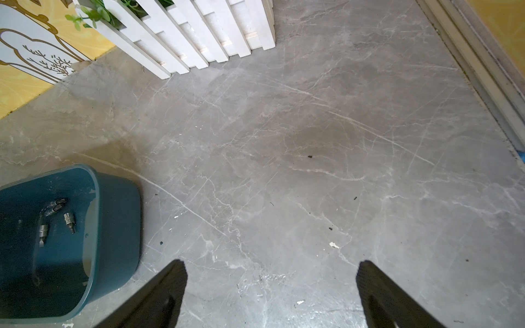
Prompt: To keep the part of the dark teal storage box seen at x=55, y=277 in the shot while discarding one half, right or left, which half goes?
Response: right

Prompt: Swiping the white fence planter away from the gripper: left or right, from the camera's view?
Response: left

